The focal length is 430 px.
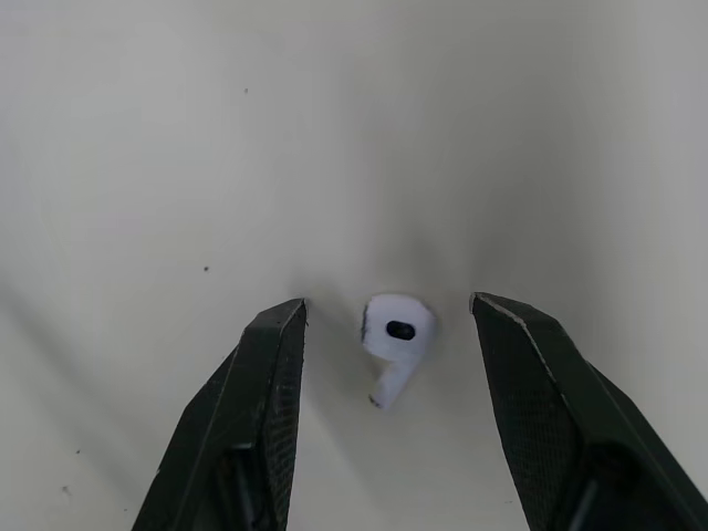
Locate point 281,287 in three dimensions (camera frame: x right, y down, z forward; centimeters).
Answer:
(-1.7, 0.5, 10.1)

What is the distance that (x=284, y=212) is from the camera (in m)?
0.095

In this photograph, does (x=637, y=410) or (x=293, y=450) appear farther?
(x=293, y=450)

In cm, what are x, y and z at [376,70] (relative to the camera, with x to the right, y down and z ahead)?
(0.4, -3.9, 8.5)

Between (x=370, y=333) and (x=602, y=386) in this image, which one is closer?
(x=602, y=386)

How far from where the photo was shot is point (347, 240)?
97 mm

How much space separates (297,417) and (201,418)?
3.6cm

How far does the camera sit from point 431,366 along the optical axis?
0.346 ft

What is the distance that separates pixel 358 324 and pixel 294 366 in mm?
18

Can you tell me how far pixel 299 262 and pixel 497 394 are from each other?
0.051 meters

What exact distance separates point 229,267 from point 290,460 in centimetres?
4.4

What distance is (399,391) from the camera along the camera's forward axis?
0.107 m

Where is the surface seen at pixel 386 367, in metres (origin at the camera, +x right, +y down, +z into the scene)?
(0.007, 0.024, 0.106)

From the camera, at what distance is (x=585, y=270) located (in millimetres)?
97

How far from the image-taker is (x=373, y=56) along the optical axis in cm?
8.4

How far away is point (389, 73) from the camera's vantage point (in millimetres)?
85

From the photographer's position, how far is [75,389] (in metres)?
0.117

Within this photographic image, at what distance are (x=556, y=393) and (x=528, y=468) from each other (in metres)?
0.018

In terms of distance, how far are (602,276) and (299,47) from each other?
3.20 inches

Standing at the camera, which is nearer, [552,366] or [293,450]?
[552,366]

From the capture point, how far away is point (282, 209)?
3.75 inches
